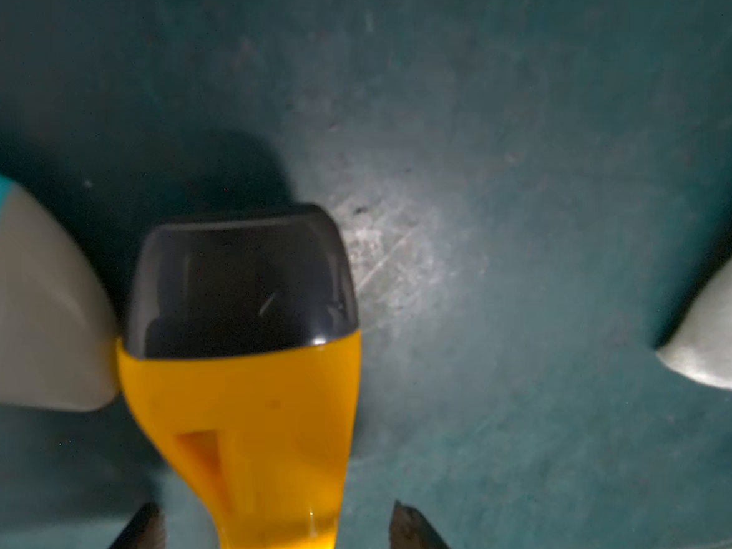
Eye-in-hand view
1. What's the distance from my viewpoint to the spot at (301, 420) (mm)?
About 69 mm.
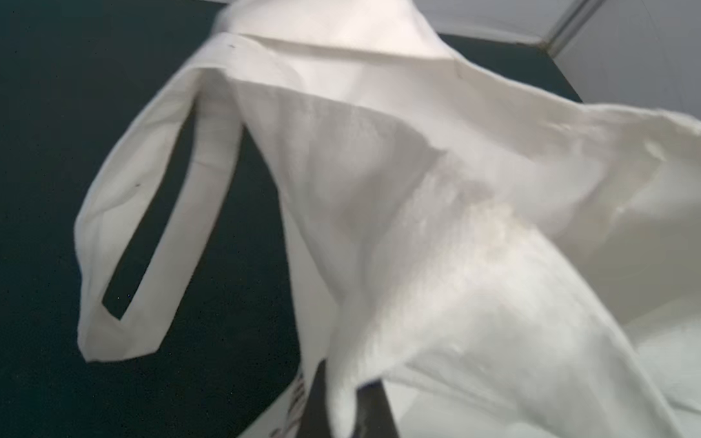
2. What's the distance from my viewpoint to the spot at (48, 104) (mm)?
About 369 mm.
